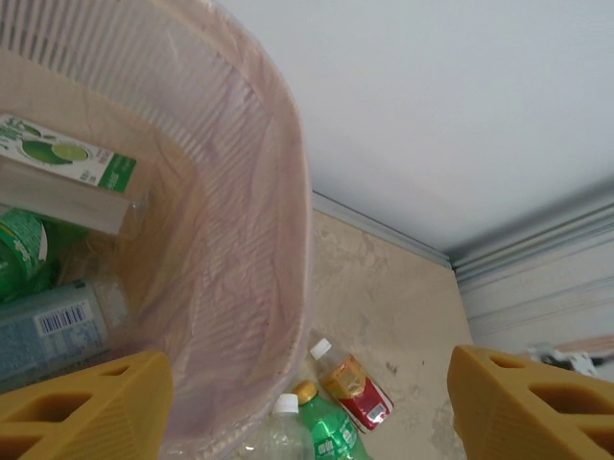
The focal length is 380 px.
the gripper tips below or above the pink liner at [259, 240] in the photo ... below
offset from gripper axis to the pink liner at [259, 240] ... 2.6 cm to the left / 2.6 cm down
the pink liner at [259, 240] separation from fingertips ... 12.0 cm
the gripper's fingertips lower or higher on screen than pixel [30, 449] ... higher
